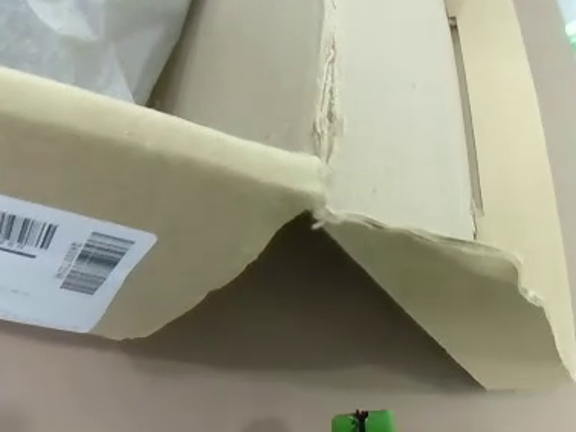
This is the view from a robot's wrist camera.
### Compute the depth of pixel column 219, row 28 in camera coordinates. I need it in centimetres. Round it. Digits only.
16

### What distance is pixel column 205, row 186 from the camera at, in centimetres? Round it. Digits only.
7

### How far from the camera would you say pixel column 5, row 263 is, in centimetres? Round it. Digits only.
10

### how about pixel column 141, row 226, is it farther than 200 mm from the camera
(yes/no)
No.

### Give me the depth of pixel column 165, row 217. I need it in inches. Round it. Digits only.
3

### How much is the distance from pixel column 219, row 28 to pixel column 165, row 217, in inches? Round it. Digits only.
4

